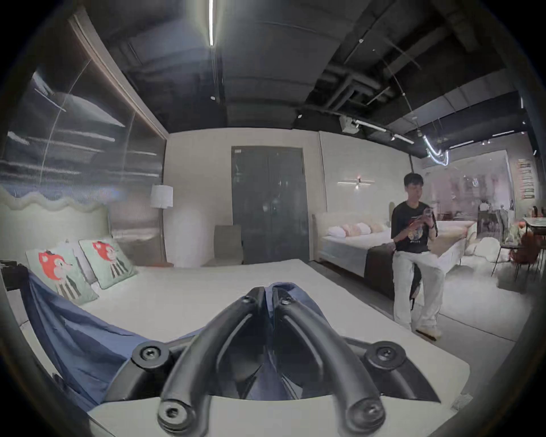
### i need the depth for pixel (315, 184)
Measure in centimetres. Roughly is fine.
~318 cm.

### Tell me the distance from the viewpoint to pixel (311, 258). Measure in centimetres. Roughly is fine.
~316 cm.

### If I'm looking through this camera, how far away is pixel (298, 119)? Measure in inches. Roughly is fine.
~123 in.

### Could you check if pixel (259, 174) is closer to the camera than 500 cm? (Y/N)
Y.

